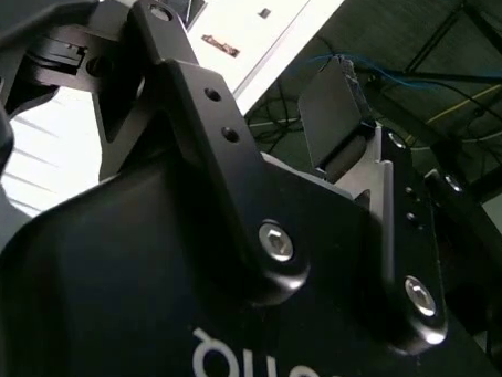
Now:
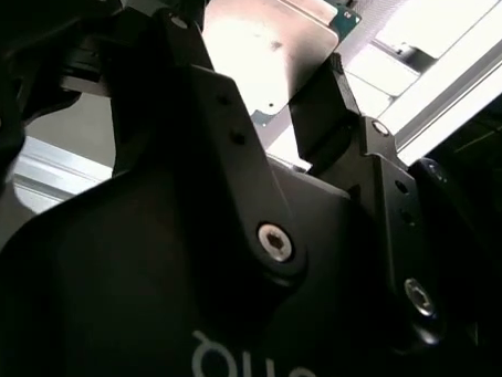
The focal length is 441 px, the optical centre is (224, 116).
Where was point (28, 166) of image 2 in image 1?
out of view
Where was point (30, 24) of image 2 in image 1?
on the gripper
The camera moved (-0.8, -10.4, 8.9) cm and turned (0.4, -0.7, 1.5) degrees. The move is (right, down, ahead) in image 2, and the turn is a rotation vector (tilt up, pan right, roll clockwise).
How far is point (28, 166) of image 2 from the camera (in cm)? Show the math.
Same point in image 1: out of view, so can't triangulate
Depth by eye ≈ 22.3 cm
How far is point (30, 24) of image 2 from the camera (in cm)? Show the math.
Same point in image 1: it moves with the camera, so can't triangulate
Depth by eye ≈ 8.7 cm
